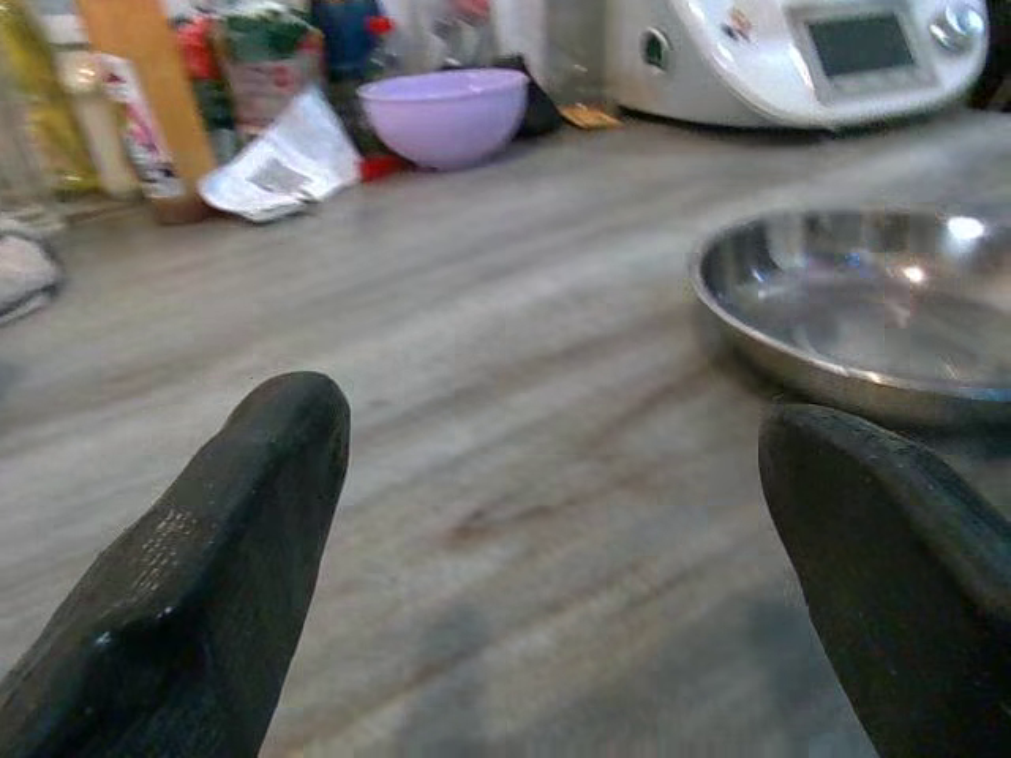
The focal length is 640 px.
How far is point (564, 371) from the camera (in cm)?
25.7
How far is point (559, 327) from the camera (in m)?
0.289
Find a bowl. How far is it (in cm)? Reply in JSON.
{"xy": [447, 119], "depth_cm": 49.6}
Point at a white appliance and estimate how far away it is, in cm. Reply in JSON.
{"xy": [809, 63], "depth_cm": 49.9}
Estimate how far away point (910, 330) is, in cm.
25.3
